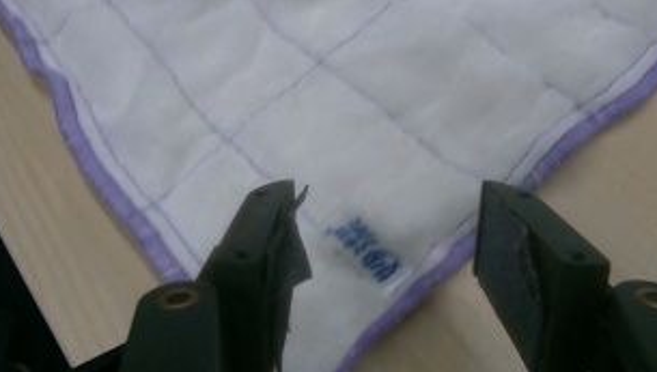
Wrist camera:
**What depth would a depth sensor at the camera report for point (x=169, y=201)?**
Depth: 6.1 inches.

**Distance of point (x=438, y=151) from the lens?**
Roughly 6.0 inches.

**I want to know how far point (x=188, y=99) is from the camera.**
Around 6.7 inches.

**3 inches: is point (x=298, y=181) farther than that from the camera? (Y/N)**
Y

**Does point (x=37, y=347) or point (x=328, y=272) sit farther from the camera?**
Point (x=37, y=347) is deeper.

**Not the pixel distance, the real one: how far is point (x=169, y=201) from point (x=438, y=151)?**
3.5 inches

**From the camera, how far is point (x=548, y=78)?**
The depth is 6.3 inches.

**How long would a straight line from point (x=37, y=347) to point (x=298, y=181) be?**
Just about 6.6 inches.

